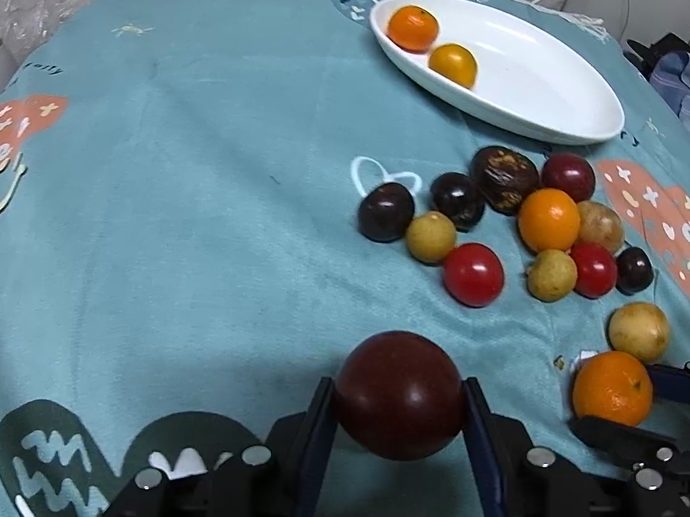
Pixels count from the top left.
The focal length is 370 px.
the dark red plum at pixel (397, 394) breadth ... 38 mm
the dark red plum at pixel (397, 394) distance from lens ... 101 mm
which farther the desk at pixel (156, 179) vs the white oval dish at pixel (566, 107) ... The white oval dish
